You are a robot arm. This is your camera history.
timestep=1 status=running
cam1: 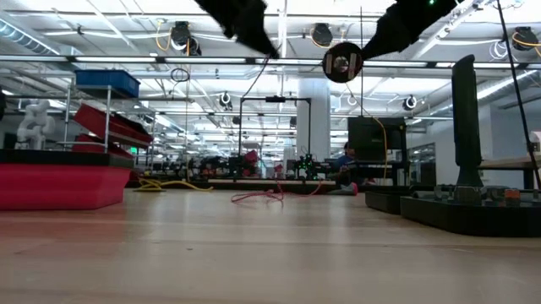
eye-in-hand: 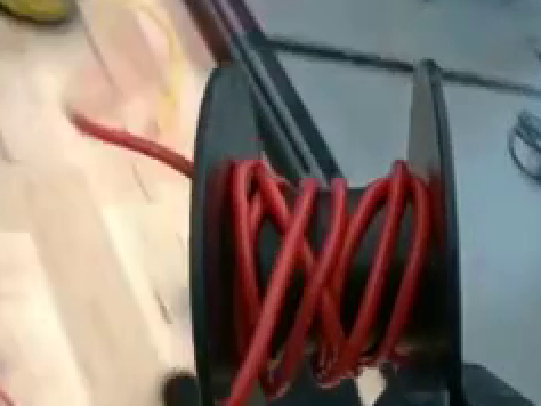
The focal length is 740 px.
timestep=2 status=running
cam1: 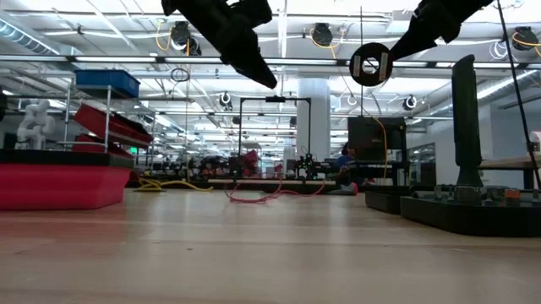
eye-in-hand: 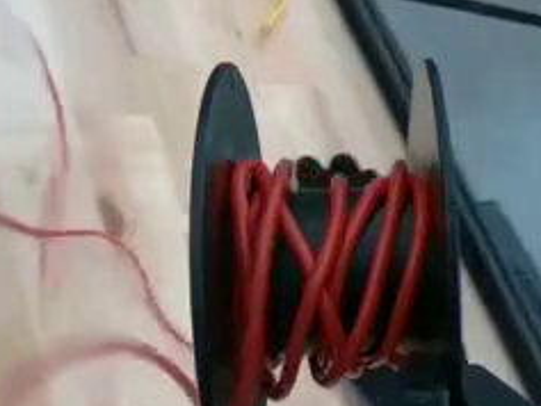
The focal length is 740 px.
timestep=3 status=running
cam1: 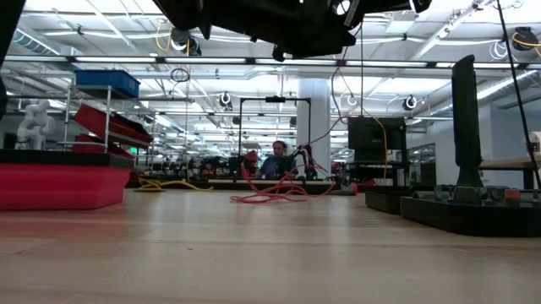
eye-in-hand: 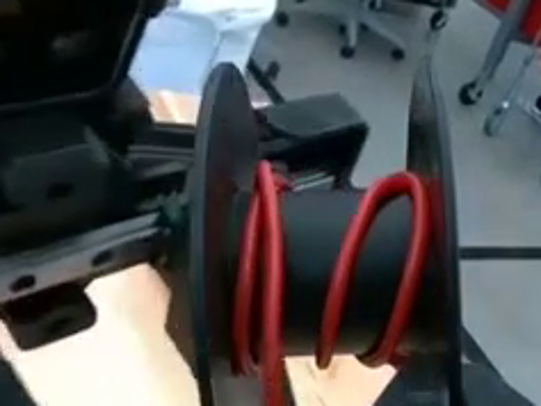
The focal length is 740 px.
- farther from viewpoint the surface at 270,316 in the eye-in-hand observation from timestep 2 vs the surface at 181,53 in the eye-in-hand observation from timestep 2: the surface at 181,53 in the eye-in-hand observation from timestep 2
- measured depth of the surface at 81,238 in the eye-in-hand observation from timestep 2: 14.8 inches
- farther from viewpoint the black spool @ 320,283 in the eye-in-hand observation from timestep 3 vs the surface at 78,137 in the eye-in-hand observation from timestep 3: the surface at 78,137 in the eye-in-hand observation from timestep 3
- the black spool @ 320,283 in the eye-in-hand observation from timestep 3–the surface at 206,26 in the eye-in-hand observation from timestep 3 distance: 67.9 inches
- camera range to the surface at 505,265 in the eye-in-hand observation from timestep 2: 18.4 inches
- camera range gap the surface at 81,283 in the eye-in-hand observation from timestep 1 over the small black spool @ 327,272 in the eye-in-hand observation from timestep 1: 11.1 inches
